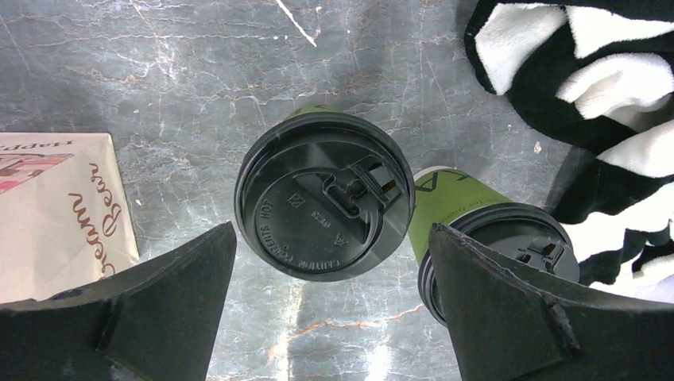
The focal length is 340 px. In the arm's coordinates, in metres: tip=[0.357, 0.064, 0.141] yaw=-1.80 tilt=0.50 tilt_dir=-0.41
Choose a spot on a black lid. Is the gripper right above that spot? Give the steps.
Black lid: pixel (323, 198)
Where the gripper would land: (329, 215)
Error right in the image ≈ -0.002 m
Error up in the image ≈ 0.009 m
Image right, in the arm's axes = (cos(yaw), sin(yaw)) = (cos(-1.80), sin(-1.80)) = (-0.227, -0.974)
Image up, in the arm's axes = (-sin(yaw), cos(yaw)) = (0.974, -0.227)
Move = error right × image right + error up × image up = -0.002 × (-0.227, -0.974) + 0.009 × (0.974, -0.227) = (0.009, 0.000) m
Goal = tip + move = (0.357, 0.064) + (0.009, 0.000) = (0.366, 0.064) m
Distance to move = √(0.009² + 0.000²) = 0.009 m
Lined up (within 0.02 m)? 0.009 < 0.02, so yes
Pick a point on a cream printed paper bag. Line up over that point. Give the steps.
Cream printed paper bag: pixel (66, 230)
Where the gripper would land: (329, 215)
Error right in the image ≈ -0.153 m
Error up in the image ≈ -0.026 m
Image right, in the arm's axes = (cos(yaw), sin(yaw)) = (cos(-1.80), sin(-1.80)) = (-0.227, -0.974)
Image up, in the arm's axes = (-sin(yaw), cos(yaw)) = (0.974, -0.227)
Move = error right × image right + error up × image up = -0.153 × (-0.227, -0.974) + (-0.026) × (0.974, -0.227) = (0.009, 0.155) m
Goal = tip + move = (0.357, 0.064) + (0.009, 0.155) = (0.366, 0.219) m
Distance to move = √(0.009² + 0.155²) = 0.155 m
Lined up before the move (within 0.02 m)? 0.155 ≥ 0.02, so no
